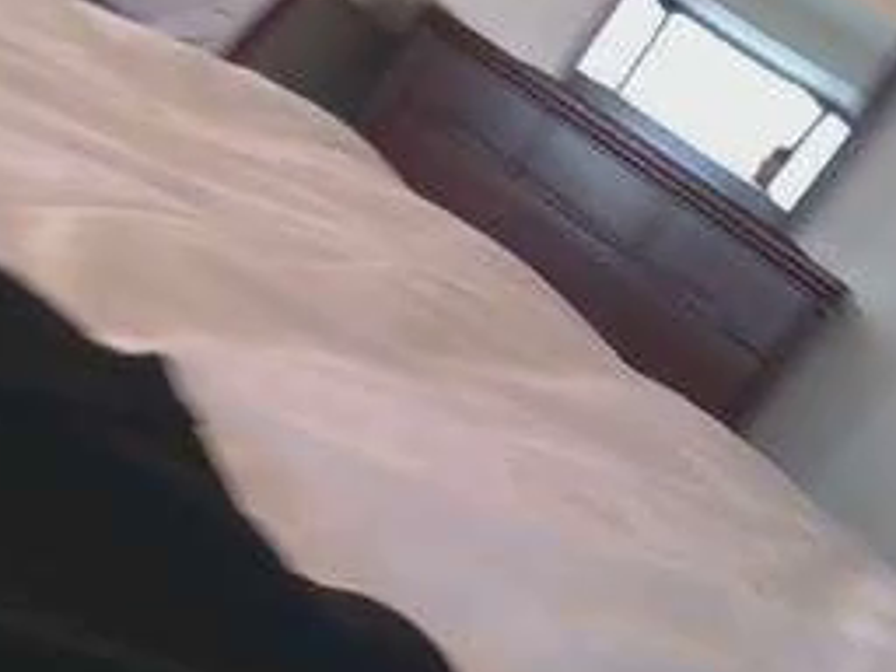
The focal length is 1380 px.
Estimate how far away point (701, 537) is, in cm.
81.6
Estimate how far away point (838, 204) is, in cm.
317.6
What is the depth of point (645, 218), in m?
2.902
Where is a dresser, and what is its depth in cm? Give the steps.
Pixel: (691, 285)
Endpoints: (385, 79), (793, 358)
Size in pixels = sqrt((793 - 385)**2 + (358 - 79)**2) = 494 px
Real size ~ 108.9 cm
Distance = focal length * real size / size in pixels = 1380 * 108.9 / 494 = 304.2 cm
